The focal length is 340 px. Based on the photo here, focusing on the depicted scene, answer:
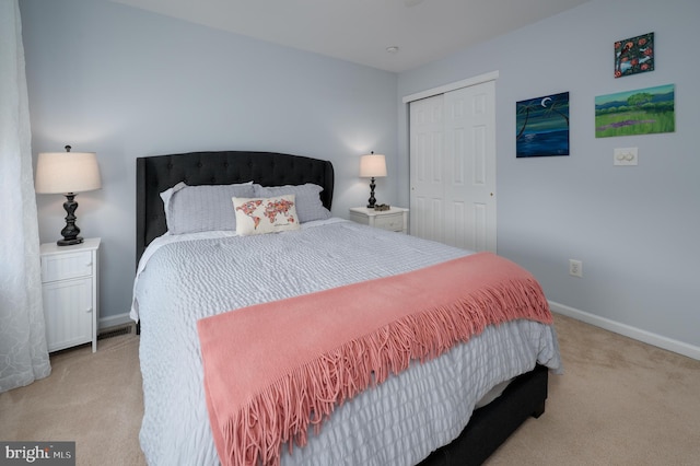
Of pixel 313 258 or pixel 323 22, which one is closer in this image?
pixel 313 258

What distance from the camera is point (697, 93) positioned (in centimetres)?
206

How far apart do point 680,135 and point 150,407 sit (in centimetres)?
315

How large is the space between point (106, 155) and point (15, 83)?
732 millimetres

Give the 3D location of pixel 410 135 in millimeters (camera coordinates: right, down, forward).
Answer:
(744, -1199, 4148)

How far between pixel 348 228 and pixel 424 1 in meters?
1.73

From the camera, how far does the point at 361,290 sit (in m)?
1.26

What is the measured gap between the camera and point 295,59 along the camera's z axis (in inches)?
131

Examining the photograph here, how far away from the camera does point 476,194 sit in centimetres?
344

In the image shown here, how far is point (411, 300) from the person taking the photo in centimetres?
119

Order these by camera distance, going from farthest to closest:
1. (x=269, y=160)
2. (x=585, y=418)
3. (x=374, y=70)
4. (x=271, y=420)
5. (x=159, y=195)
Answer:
(x=374, y=70), (x=269, y=160), (x=159, y=195), (x=585, y=418), (x=271, y=420)

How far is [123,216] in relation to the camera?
2.63m

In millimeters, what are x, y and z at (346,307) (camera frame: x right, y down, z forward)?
(-13, 245, 1108)

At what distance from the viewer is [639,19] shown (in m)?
2.26

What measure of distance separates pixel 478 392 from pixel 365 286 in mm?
547

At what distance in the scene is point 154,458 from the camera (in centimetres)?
96

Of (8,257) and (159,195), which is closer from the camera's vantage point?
(8,257)

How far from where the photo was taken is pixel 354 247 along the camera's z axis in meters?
2.00

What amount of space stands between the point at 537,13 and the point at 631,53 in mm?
757

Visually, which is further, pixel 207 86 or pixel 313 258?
pixel 207 86

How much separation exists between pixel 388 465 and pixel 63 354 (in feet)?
7.80

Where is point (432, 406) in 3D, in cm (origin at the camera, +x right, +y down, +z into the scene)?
(26, 54, 105)

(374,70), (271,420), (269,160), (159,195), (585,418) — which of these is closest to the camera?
(271,420)
